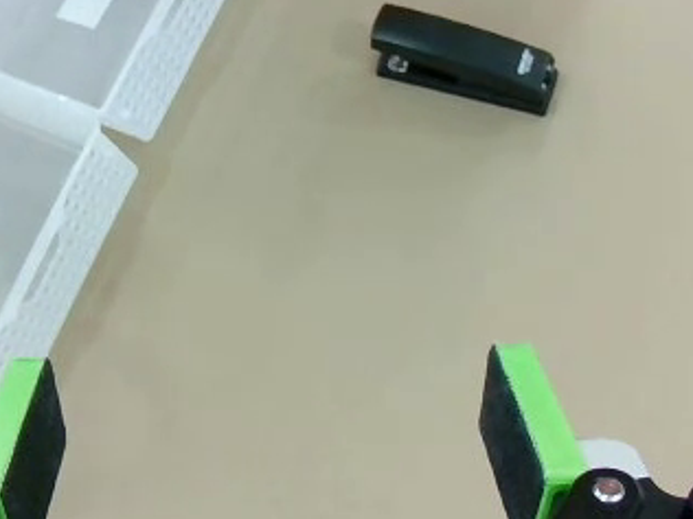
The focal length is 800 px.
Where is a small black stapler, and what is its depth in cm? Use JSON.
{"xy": [426, 51], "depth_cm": 47.6}
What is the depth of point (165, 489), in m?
0.482
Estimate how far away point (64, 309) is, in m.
0.557
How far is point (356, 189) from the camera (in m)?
0.512
